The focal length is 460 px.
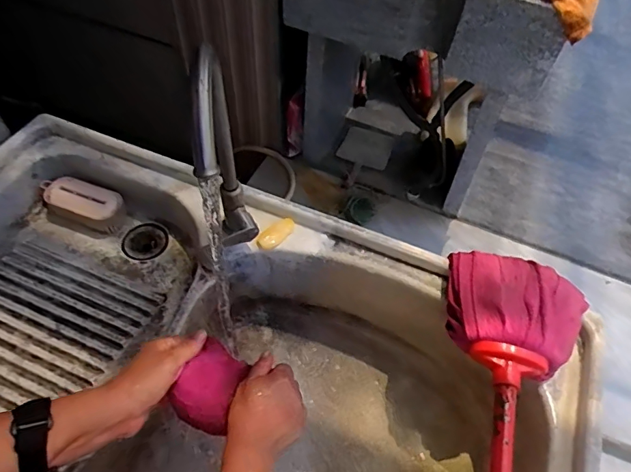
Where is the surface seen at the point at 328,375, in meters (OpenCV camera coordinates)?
(0.021, 0.216, 0.717)

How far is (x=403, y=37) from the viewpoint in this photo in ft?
3.918

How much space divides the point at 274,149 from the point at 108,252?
1.156m

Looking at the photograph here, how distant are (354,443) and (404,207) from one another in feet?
3.528

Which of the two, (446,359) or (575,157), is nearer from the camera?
(446,359)

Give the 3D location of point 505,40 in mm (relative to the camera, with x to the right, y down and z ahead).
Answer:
(453, -466, 1102)

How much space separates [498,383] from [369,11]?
93.1 centimetres

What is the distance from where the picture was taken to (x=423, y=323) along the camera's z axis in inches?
26.53

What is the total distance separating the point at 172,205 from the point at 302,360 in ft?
1.017

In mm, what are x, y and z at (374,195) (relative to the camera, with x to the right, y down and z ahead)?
(209, -144, 1639)

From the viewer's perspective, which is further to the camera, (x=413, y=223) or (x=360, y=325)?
(x=413, y=223)

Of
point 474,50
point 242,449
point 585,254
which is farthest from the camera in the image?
point 585,254

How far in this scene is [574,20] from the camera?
1006mm

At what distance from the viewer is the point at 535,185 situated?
173.2 centimetres

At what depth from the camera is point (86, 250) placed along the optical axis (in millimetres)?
699

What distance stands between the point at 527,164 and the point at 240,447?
1.684m

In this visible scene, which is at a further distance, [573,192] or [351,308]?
[573,192]

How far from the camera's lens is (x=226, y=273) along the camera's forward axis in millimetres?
644

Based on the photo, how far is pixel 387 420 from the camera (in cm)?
68.6

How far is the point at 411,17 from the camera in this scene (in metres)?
1.130

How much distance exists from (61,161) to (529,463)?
0.753 meters

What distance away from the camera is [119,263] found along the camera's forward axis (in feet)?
2.254

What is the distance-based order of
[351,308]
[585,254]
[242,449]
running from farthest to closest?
1. [585,254]
2. [351,308]
3. [242,449]
